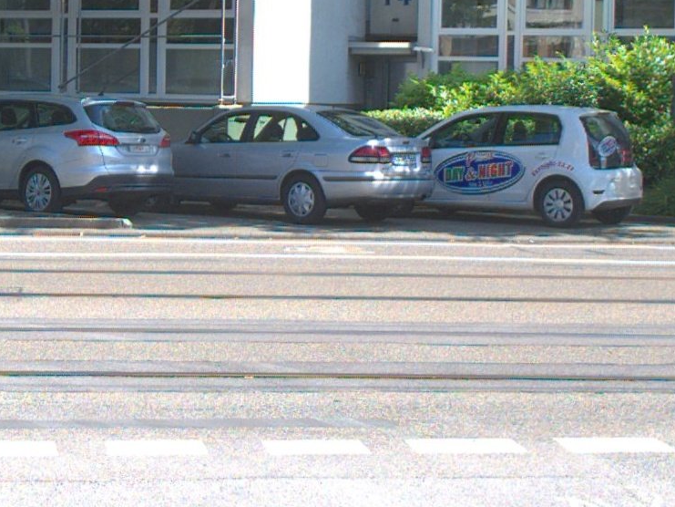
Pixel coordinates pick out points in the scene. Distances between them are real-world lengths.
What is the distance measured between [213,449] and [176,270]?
20.4 ft

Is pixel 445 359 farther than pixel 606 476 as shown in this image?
Yes

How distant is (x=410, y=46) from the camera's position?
32071 mm

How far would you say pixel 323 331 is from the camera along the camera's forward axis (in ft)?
32.3

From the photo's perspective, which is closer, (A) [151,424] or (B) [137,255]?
(A) [151,424]

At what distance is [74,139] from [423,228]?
14.6ft

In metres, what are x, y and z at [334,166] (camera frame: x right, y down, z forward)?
(-0.03, -1.01, 18.07)

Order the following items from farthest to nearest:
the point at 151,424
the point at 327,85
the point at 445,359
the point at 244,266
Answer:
the point at 327,85
the point at 244,266
the point at 445,359
the point at 151,424

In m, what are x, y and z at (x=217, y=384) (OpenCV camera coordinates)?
(-0.65, 0.67, 7.96)

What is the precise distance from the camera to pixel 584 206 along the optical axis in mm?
18711

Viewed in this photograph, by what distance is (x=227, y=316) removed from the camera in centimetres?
1034

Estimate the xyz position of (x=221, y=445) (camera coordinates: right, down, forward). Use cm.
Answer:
(-54, 84, 685)

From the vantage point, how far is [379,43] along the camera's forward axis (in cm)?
3392

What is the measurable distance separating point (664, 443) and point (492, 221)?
42.6 ft

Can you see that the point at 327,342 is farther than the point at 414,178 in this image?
No

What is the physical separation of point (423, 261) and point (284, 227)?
13.3 ft

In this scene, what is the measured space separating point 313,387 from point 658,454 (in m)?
1.91

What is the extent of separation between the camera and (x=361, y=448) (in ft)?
22.5

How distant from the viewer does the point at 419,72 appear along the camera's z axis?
32.5m

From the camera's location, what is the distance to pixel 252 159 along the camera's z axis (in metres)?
18.7

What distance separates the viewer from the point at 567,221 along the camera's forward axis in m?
18.8

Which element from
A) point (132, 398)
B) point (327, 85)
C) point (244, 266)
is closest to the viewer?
point (132, 398)

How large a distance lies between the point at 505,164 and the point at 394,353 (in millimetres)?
10442
